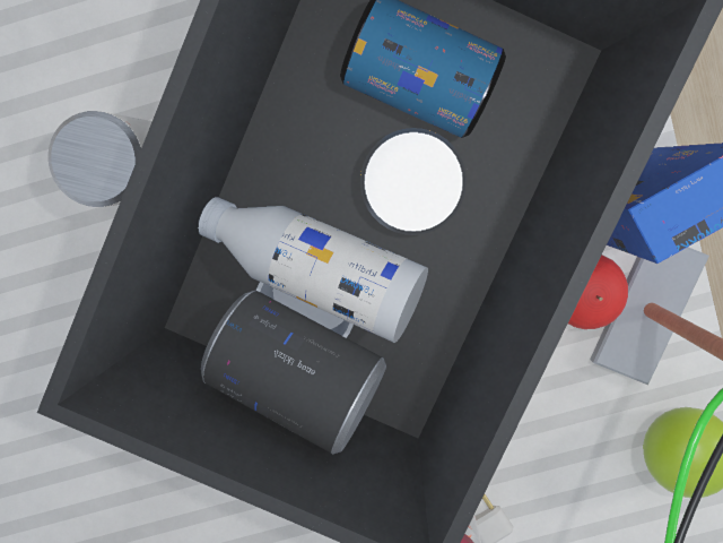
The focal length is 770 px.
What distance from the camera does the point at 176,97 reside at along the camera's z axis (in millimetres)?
429

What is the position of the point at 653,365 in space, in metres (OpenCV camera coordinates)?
(0.247, 0.080, 0.647)

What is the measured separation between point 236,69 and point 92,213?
0.218 m

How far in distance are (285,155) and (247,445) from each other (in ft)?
0.822

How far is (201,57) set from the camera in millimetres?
434

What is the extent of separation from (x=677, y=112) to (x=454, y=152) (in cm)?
96.1

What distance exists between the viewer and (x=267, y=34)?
1.860 feet

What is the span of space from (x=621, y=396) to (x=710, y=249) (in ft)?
2.920

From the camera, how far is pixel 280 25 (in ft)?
1.963

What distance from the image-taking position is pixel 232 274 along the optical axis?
662 millimetres

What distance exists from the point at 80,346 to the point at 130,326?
0.097 m

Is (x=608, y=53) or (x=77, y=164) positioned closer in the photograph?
(x=77, y=164)

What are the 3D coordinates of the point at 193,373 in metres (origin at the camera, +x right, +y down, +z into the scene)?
(-0.129, 0.079, 0.595)

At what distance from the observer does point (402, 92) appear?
1.883 feet

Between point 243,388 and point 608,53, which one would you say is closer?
point 243,388

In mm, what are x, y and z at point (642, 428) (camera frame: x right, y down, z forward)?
(246, 137, 670)

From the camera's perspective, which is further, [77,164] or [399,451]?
[399,451]

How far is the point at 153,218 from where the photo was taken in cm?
48.2

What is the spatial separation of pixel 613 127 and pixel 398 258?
0.162 metres

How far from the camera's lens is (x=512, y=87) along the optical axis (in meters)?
0.632

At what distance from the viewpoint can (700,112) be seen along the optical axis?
140.0 cm
